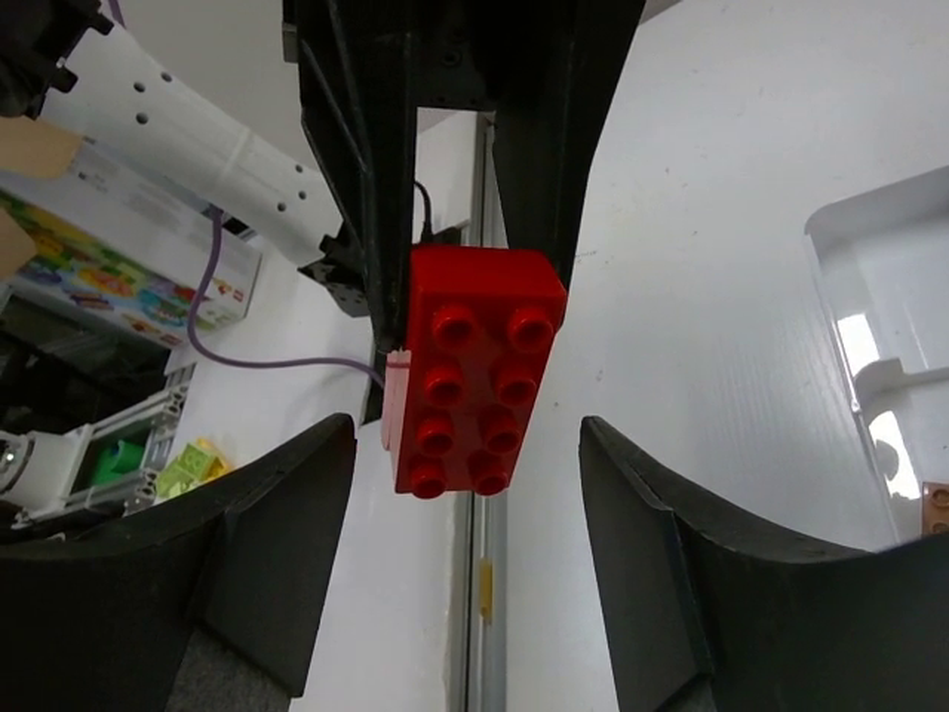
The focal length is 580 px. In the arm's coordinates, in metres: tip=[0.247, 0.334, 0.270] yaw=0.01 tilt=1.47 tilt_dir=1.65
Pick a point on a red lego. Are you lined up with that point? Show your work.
Red lego: at (485, 307)
Going straight down, the gripper lands at: (725, 591)
Gap right in the picture ≈ 0.027 m (measured parallel to the ground, though from here the point appears left of the landing spot)
Gap up in the picture ≈ 0.007 m
Picture right, in the arm's axes = (cos(yaw), sin(yaw)) = (cos(0.01), sin(0.01)) = (1.000, 0.010)
Picture up, in the arm's axes = (-sin(yaw), cos(yaw)) = (-0.010, 1.000)
Move = gap right * picture right + gap up * picture up = 0.027 * (1.000, 0.010) + 0.007 * (-0.010, 1.000) = (0.027, 0.007) m
Target = tip + move = (0.247, 0.334) + (0.027, 0.007) = (0.274, 0.341) m
Length of the move = sqrt(0.027^2 + 0.007^2) = 0.028 m
Lined up (within 0.02 m)? 0.028 >= 0.02, so no
